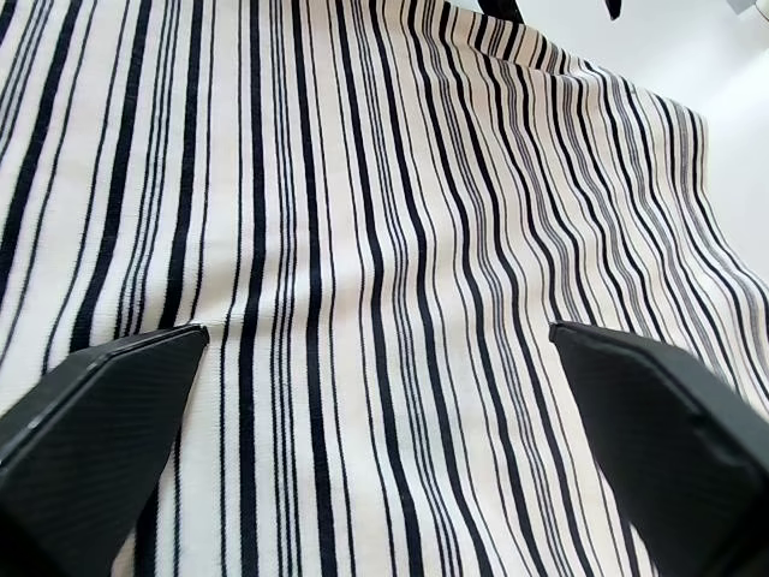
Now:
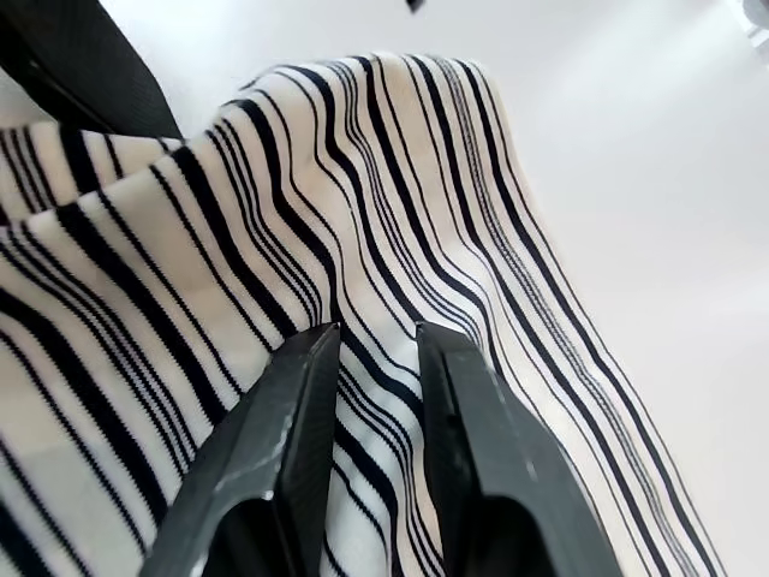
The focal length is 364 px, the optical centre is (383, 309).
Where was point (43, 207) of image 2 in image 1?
moved
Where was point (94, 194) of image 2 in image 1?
moved
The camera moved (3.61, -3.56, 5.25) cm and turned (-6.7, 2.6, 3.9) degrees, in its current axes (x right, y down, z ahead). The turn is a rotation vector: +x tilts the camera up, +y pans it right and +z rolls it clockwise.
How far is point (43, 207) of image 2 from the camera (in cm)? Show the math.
Match in image 1: it moved, so can't triangulate
Estimated depth ≈ 7.0 cm
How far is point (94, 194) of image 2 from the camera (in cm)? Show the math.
Match in image 1: it moved, so can't triangulate
Estimated depth ≈ 7.0 cm
